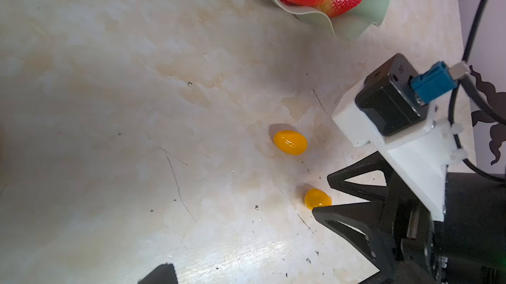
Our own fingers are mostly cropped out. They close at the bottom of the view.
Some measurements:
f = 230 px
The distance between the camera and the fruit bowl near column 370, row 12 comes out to 0.28 m.
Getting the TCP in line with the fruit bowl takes 0.11 m right and 0.09 m up.
